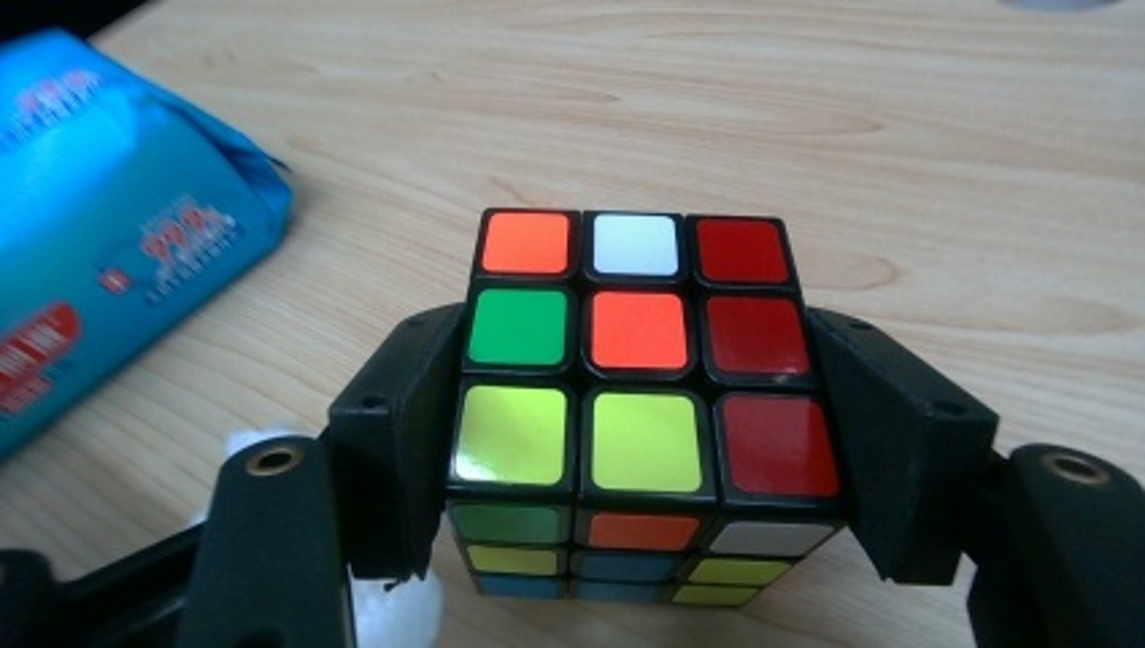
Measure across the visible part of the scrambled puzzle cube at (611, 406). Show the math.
Physical size ~ 5.3 cm
Endpoints: (457, 401), (827, 414)
Size in pixels = sqrt((827 - 457)**2 + (414 - 401)**2) = 370 px
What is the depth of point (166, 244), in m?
0.19
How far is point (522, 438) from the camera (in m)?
0.08
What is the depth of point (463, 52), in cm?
29.0
